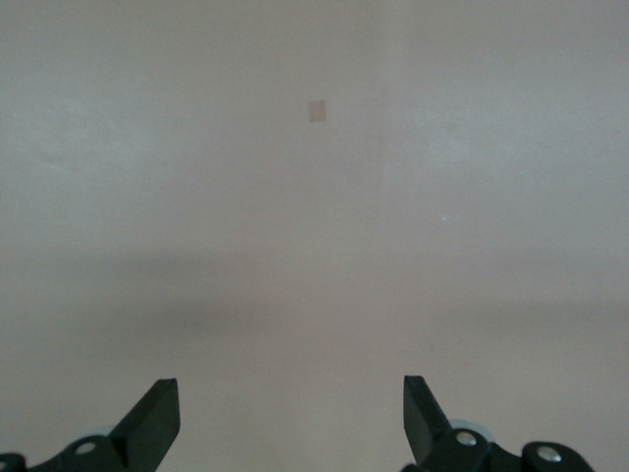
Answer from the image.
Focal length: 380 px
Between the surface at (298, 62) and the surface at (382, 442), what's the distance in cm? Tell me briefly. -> I get 60.4 cm.
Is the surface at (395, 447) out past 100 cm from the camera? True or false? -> false
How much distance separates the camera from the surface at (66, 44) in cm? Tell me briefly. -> I'd say 53.0 cm.
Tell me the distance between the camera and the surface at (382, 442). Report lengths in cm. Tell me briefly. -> 61.9 cm from the camera.
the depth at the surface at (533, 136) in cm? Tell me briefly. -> About 55.4 cm from the camera.
